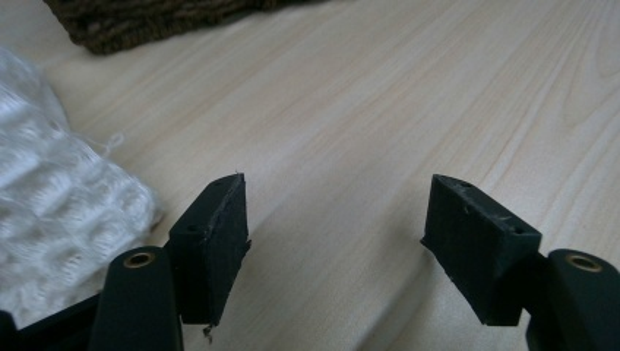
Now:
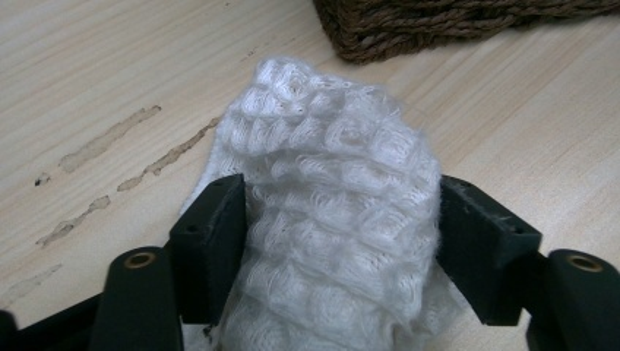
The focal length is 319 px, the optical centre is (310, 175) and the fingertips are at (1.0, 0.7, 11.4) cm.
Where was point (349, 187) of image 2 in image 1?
out of view
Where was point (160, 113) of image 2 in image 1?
out of view
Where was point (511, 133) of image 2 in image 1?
[242, 95]
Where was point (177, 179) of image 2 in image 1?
out of view
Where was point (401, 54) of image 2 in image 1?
[149, 42]
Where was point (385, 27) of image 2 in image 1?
[104, 12]
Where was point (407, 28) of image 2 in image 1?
[126, 12]
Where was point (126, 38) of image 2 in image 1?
out of view
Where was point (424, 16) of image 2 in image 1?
out of view
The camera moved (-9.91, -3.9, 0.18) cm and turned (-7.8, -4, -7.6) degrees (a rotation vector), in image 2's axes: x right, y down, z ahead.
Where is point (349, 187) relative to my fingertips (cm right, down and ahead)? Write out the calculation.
In image 1: out of view, so can't triangulate
Depth ≈ 7.5 cm
Right of the camera = (x - centre x) * depth / focal length = (349 - 310) * 7.5 / 319 = 0.9 cm
Down from the camera = (y - centre y) * depth / focal length = (187 - 175) * 7.5 / 319 = 0.3 cm
Offset = (right, down, depth) - fingertips = (0.9, 0.3, 7.5) - (1.0, 0.7, 11.4) = (-0.1, -0.4, -3.9) cm
Between the fingers? maybe
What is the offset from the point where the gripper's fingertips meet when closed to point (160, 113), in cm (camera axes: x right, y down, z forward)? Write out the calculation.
In image 1: out of view, so can't triangulate
Depth ≈ 13.6 cm
Right of the camera = (x - centre x) * depth / focal length = (160 - 310) * 13.6 / 319 = -6.4 cm
Down from the camera = (y - centre y) * depth / focal length = (113 - 175) * 13.6 / 319 = -2.6 cm
Offset = (right, down, depth) - fingertips = (-6.4, -2.6, 13.6) - (1.0, 0.7, 11.4) = (-7.4, -3.3, 2.2) cm
Between the fingers? no
